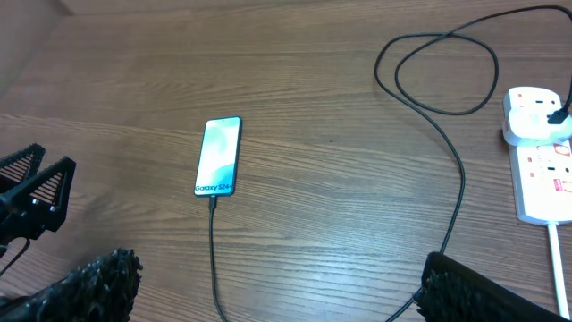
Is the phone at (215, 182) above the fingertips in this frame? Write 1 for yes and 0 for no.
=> 1
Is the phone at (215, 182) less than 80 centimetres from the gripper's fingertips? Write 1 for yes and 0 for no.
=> 1
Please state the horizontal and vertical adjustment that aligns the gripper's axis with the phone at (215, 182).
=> 12.2 centimetres to the left, 17.8 centimetres down
